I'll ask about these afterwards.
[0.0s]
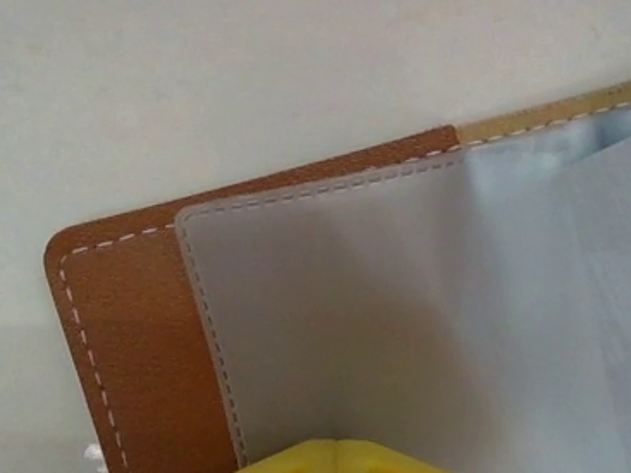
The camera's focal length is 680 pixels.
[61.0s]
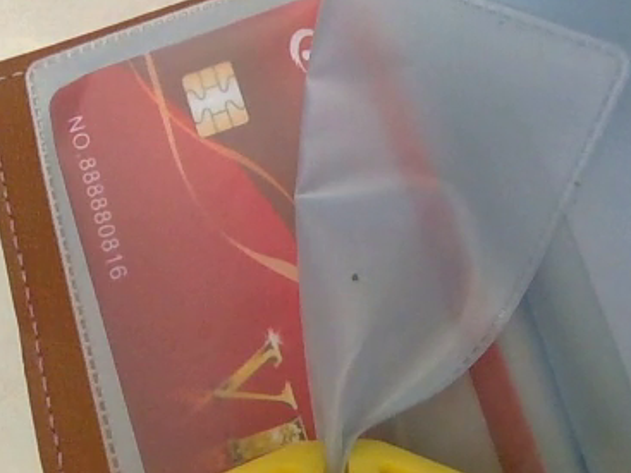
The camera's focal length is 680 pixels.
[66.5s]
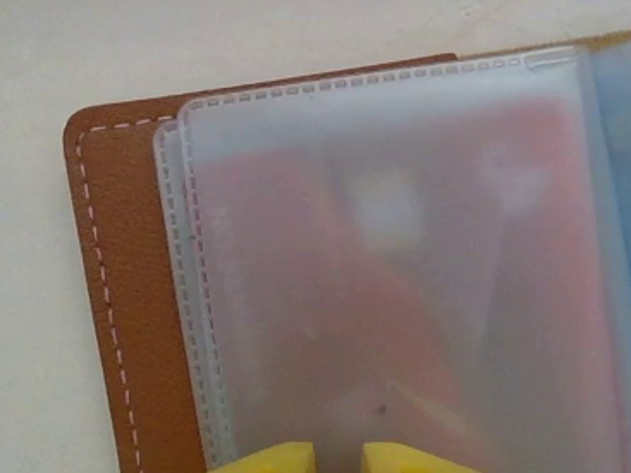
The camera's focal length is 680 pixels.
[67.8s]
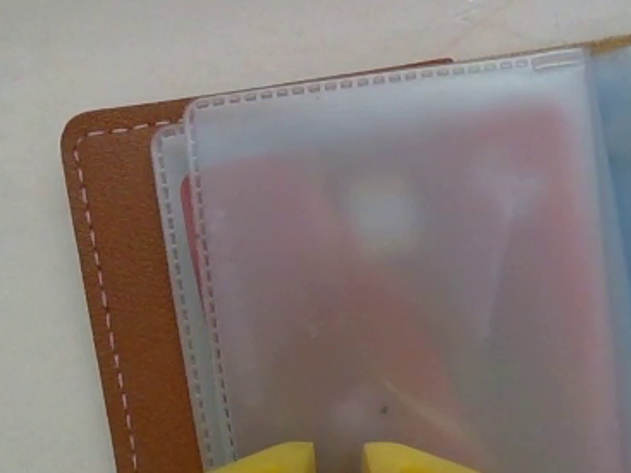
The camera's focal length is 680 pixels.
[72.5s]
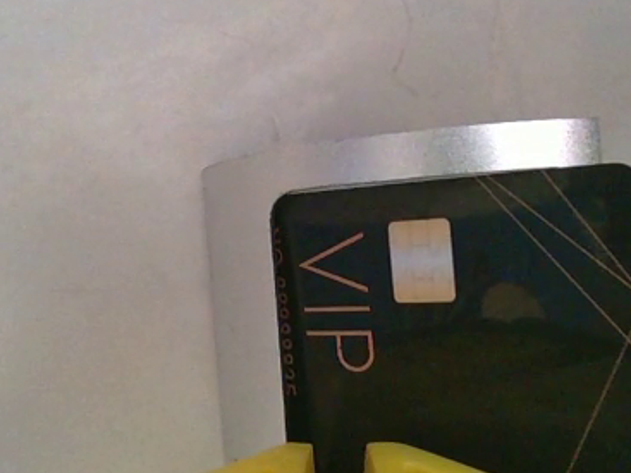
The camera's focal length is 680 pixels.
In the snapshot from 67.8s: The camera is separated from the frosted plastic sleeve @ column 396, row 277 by 9 cm.
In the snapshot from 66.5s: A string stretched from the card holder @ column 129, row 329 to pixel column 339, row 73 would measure 5 cm.
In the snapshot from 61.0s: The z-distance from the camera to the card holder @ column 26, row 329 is 11 cm.
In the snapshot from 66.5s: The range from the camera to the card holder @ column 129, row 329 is 10 cm.
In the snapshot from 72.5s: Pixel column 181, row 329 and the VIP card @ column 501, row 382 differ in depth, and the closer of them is the VIP card @ column 501, row 382.
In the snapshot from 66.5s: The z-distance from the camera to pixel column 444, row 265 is 9 cm.
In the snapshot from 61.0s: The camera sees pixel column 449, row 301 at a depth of 9 cm.
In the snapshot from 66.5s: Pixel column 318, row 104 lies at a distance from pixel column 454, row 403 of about 4 cm.
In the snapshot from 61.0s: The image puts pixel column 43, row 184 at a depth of 11 cm.
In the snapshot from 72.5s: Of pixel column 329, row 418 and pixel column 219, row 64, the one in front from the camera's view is pixel column 329, row 418.
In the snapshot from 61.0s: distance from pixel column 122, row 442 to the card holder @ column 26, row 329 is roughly 3 cm
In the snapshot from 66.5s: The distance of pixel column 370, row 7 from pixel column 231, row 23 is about 2 cm.
